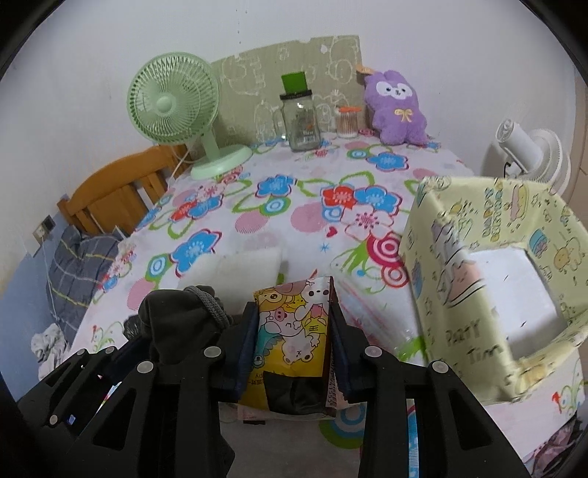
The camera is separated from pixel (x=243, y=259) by 7.8 inches.
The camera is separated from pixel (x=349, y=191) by 12.9 inches.
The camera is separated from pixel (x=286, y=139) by 22.5 inches.
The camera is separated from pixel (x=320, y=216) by 11.7 inches.
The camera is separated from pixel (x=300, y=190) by 14.0 inches.
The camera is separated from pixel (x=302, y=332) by 3.9 inches.
